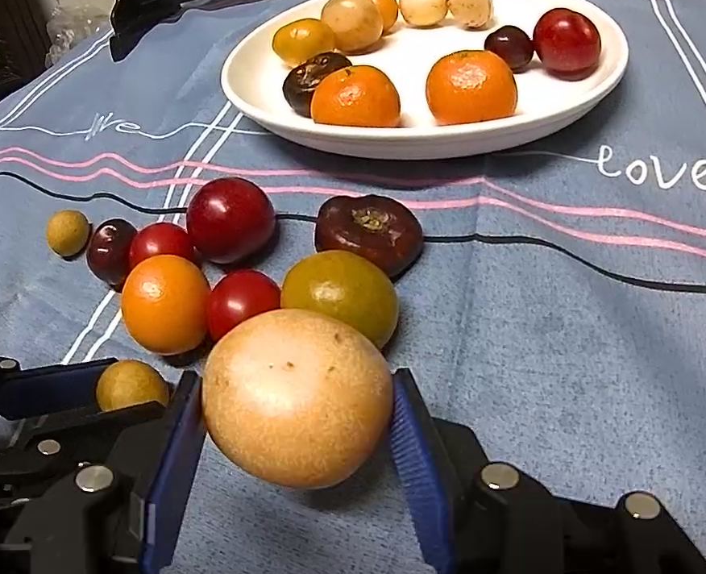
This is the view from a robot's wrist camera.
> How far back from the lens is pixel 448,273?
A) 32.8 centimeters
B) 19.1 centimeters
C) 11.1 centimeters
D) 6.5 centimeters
B
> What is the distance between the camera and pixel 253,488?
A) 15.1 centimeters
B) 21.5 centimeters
A
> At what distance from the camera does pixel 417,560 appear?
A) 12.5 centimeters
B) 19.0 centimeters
A
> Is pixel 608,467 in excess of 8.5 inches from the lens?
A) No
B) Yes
A
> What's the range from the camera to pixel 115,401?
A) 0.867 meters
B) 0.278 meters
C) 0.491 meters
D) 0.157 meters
D
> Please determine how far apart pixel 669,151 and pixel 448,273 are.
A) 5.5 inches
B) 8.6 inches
A
